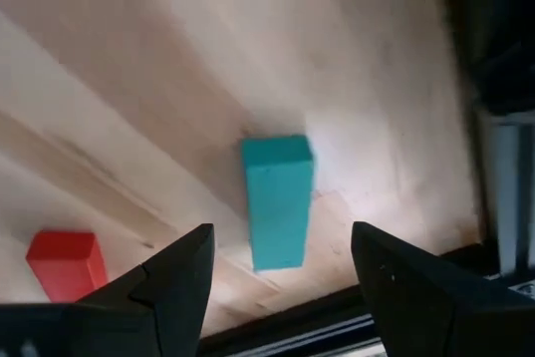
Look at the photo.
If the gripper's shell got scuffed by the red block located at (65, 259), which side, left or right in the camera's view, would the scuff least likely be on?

Right.

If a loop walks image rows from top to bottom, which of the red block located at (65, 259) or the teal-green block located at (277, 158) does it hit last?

The red block.

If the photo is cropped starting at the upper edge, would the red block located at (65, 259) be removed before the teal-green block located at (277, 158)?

No.

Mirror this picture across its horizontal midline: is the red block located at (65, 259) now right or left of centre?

Left.

